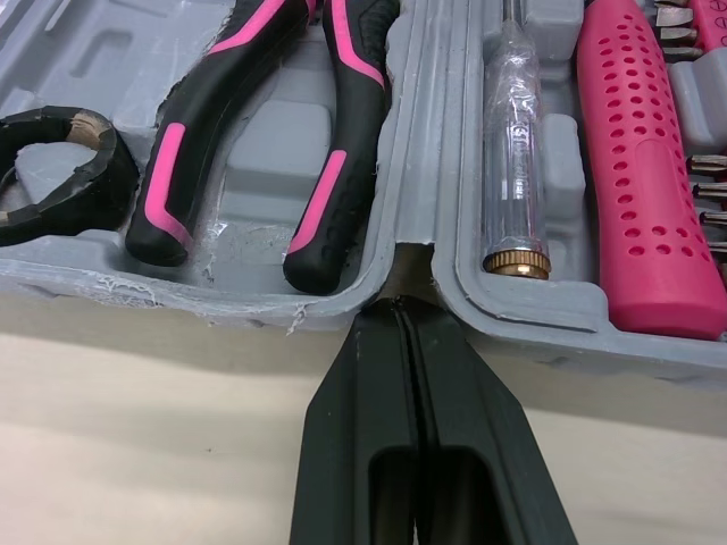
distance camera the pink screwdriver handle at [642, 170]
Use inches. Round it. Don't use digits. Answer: Four inches
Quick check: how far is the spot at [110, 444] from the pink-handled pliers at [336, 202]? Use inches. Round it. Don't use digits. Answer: Three inches
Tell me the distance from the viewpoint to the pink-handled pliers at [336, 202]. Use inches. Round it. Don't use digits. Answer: Four inches
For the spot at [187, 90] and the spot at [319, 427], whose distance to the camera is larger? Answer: The spot at [187, 90]
